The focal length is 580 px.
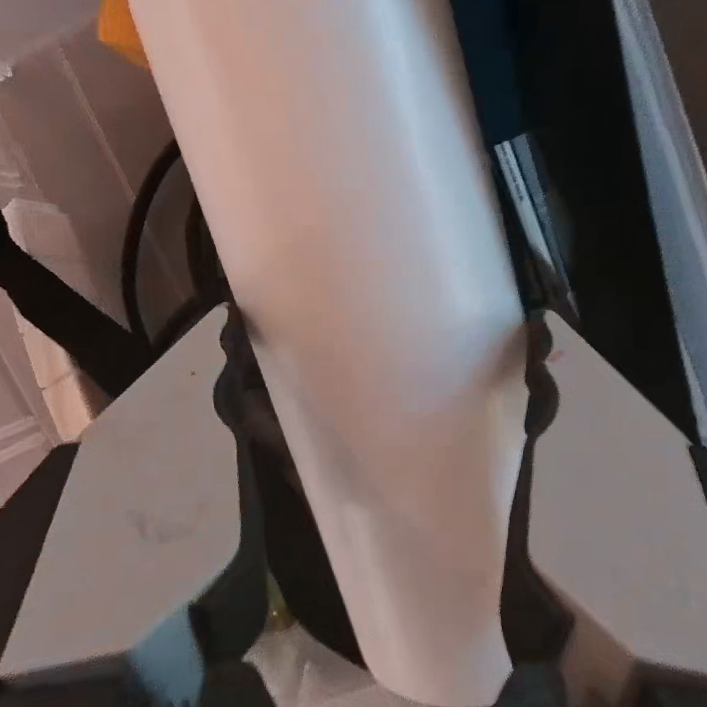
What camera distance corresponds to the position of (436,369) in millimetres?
124

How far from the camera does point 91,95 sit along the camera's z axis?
0.233 metres

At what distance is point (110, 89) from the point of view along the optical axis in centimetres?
23.2

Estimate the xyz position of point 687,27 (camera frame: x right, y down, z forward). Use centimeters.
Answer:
(11.9, -11.5, 20.0)

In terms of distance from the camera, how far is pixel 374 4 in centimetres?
11.0

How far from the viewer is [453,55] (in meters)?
0.122

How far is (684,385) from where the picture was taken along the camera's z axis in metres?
0.132

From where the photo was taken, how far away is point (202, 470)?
3.41 inches

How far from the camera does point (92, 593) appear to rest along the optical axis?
0.229 feet

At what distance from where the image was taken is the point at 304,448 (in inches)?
5.39

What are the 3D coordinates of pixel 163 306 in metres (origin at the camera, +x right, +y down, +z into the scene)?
(-0.077, -0.019, 0.246)

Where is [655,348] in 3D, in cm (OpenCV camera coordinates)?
(7.3, -0.1, 13.5)
